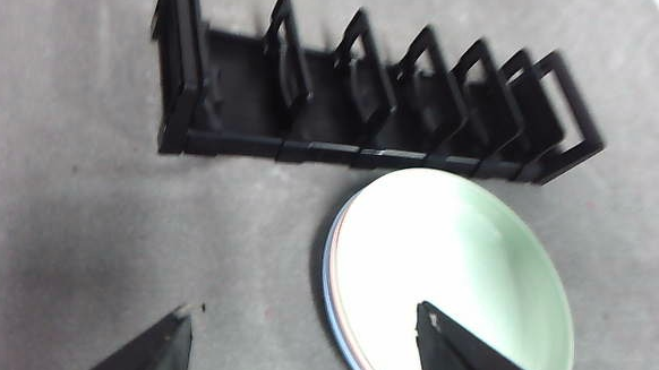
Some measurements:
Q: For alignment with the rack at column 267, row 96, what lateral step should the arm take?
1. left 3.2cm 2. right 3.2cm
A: 1.
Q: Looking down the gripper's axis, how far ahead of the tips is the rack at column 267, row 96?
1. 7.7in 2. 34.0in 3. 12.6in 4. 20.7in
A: 3.
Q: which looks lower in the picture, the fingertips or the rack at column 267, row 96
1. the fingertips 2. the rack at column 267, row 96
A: 1.
